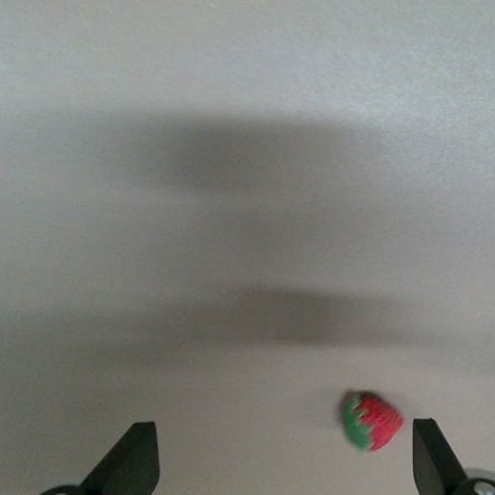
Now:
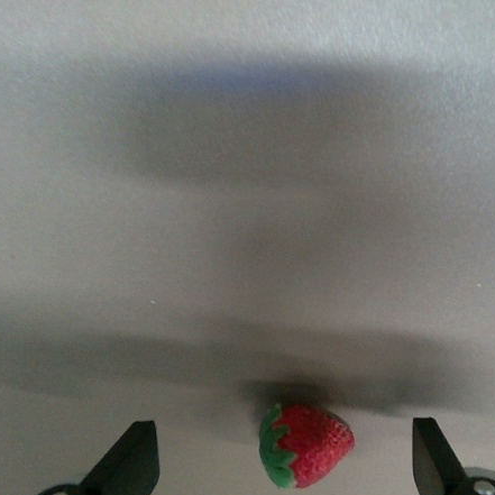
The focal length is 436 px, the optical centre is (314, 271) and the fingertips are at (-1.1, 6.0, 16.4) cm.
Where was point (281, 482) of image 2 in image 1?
[362, 444]
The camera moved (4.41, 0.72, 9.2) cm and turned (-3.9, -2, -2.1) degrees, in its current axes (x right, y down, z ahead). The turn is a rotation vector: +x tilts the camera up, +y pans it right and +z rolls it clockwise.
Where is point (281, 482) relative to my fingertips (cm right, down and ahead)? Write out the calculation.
In image 1: (362, 444)
Lens distortion: small
Corrected for the turn = (362, 444) rotated by (3.9, 2, 2.1) degrees = (370, 413)
Shift in x = 370 - 281 = 89 px
Pixels from centre = 370 - 314 = 56 px
Depth = (focal length * move right - pixels from centre * move ahead) / shift = (436 * 4.41 - 56 * 9.2) / 89 = (1922.76 - 515.2) / 89 = 1407.56 / 89 = 15.8 cm
Right of the camera = (x - centre x) * depth / focal length = (281 - 314) * 15.8 / 436 = -1.2 cm
Down from the camera = (y - centre y) * depth / focal length = (482 - 271) * 15.8 / 436 = 7.6 cm
From the fingertips = (right, down, depth) - fingertips = (-1.2, 7.6, 15.8) - (-1.1, 6.0, 16.4) = (-0.1, 1.6, -0.6) cm
Between the fingers? maybe
